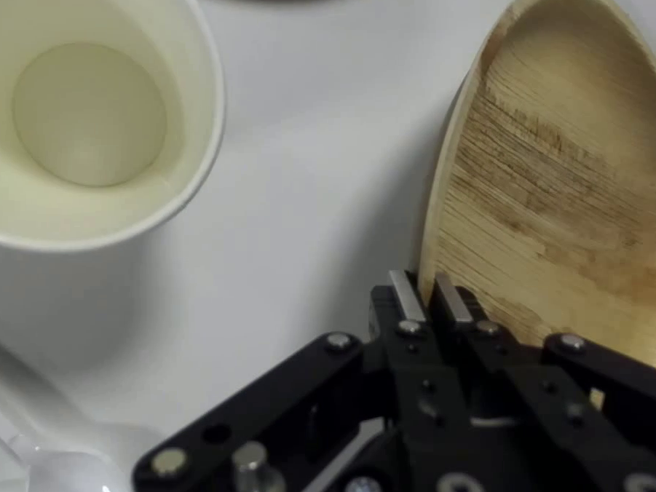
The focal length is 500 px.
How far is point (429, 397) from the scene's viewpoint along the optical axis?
0.305 feet

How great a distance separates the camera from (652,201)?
25.3 centimetres

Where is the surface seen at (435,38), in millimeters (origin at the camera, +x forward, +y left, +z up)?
(241, -52, 100)

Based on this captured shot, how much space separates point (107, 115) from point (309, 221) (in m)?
0.10

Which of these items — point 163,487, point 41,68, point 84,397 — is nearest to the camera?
point 163,487

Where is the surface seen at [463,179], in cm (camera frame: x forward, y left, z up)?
(21.0, -5.7, 2.8)

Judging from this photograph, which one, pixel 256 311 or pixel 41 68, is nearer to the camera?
pixel 41 68

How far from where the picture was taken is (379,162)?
0.24 m

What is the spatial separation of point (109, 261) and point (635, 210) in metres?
0.25

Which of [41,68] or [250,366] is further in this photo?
[250,366]

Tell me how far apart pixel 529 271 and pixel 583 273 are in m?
0.04

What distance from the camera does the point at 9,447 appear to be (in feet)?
0.67

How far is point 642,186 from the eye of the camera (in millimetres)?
251

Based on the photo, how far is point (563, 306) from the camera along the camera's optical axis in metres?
0.24

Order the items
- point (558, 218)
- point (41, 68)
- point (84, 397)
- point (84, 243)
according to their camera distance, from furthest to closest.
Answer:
1. point (558, 218)
2. point (84, 397)
3. point (41, 68)
4. point (84, 243)

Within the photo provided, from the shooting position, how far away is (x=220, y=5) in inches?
8.08

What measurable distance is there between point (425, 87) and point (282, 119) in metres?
0.07

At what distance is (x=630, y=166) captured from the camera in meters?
0.25

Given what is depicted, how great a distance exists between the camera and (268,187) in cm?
22.4

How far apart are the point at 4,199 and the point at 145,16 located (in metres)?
0.07

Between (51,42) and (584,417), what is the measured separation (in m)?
0.20

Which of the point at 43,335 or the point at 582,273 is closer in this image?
the point at 43,335

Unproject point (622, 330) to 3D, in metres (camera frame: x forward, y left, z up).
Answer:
(0.248, -0.145, -0.041)
